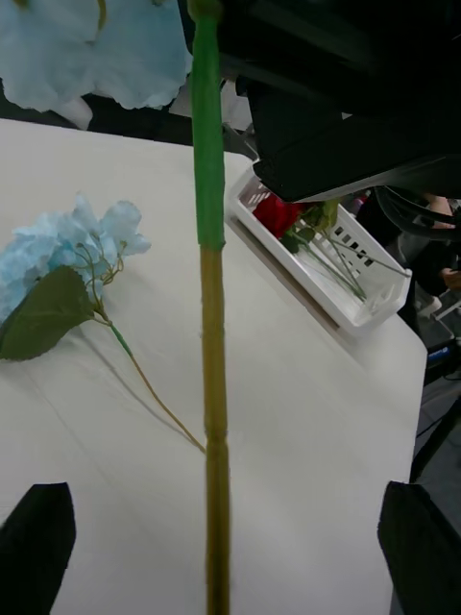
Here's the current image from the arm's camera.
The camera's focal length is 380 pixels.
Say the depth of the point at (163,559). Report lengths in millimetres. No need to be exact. About 273 millimeters
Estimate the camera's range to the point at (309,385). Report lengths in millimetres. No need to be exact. About 528 millimeters
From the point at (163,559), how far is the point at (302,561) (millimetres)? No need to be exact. About 142 millimeters
